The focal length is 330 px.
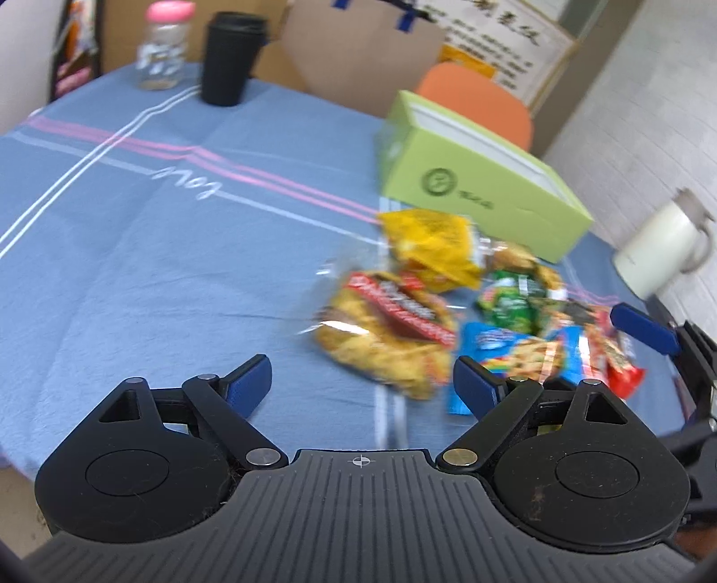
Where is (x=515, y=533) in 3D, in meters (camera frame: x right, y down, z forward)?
(0.024, 0.041, 0.039)

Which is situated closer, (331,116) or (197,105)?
(197,105)

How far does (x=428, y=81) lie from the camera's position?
707 mm

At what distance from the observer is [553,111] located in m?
1.008

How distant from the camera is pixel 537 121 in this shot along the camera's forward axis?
105.6 centimetres

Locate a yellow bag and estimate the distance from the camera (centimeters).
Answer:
(430, 245), 23.3 centimeters

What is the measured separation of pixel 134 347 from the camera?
6.20 inches

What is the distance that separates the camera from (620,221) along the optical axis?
2.387 feet

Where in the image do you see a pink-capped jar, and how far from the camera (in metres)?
[164, 45], 0.301 metres

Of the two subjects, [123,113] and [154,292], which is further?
[123,113]

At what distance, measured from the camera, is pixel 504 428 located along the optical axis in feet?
0.234

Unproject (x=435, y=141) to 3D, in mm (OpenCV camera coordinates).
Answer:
(71, -143, 315)

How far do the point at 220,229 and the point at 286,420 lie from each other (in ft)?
0.502

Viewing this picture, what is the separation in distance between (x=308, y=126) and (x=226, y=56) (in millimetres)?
153

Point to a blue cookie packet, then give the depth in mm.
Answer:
(516, 354), 206 mm

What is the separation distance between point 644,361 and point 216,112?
732mm

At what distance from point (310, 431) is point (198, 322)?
94mm

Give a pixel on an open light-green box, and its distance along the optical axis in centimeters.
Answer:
(471, 180), 34.6 centimeters

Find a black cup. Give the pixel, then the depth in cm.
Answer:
(229,58), 32.2 cm

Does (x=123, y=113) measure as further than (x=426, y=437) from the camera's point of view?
Yes

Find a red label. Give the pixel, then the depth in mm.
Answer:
[403, 310], 219 mm

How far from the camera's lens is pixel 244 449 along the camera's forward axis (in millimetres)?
62

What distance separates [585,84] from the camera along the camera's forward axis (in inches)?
34.87
